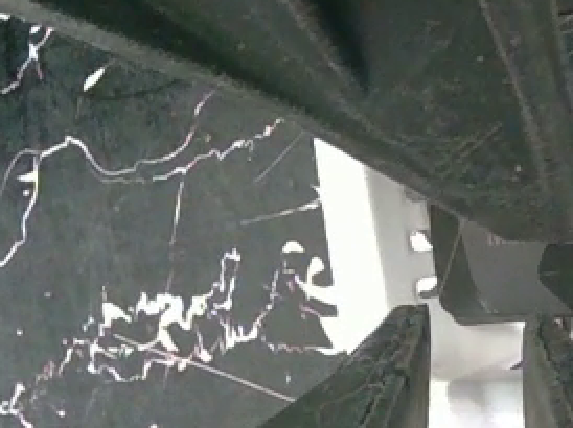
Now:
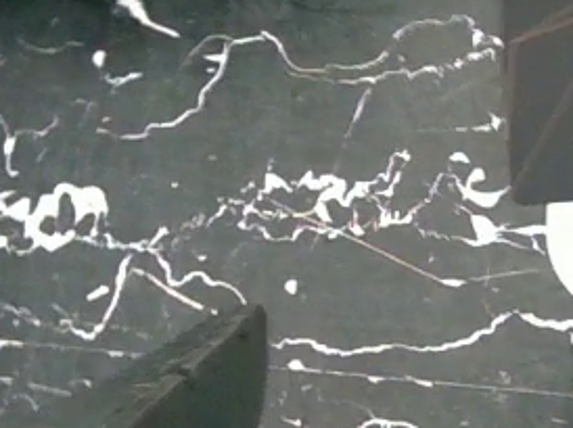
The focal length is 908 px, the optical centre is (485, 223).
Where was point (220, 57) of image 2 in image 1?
[32, 175]
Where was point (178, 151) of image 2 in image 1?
[15, 292]
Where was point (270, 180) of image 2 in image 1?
[108, 311]
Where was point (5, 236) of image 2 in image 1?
out of view
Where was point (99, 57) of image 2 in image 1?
out of view
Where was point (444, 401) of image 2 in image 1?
out of view
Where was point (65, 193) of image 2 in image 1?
out of view
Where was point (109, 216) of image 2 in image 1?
out of view
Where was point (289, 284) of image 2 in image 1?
out of view
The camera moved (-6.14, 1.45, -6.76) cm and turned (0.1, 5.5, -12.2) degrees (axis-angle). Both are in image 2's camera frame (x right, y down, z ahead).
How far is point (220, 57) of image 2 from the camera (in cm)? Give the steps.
In image 1: (32, 175)
Lens distortion: small
Without the rotation = (32, 175) rotated by (-0.1, -5.5, 12.2) degrees = (-60, 65)
Shift in x = -60 − 220 = -280 px
Pixels from centre = -60 − 485 = -545 px
Depth = (focal length × move right − pixels from centre × move ahead) ÷ shift = (908 × (-6.14) − (-545) × (-6.76)) ÷ (-280) = (-5575.12 − 3684.2) ÷ (-280) = -9259.32 ÷ (-280) = 33.1 cm
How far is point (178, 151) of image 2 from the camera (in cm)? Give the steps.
In image 1: (15, 292)
Lens distortion: small
Without the rotation = (15, 292) rotated by (-0.1, -5.5, 12.2) degrees = (-106, 181)
Shift in x = -106 − 178 = -284 px
Pixels from centre = -106 − 485 = -591 px
Depth = (focal length × move right − pixels from centre × move ahead) ÷ shift = (908 × (-6.14) − (-591) × (-6.76)) ÷ (-284) = (-5575.12 − 3995.16) ÷ (-284) = -9570.28 ÷ (-284) = 33.7 cm
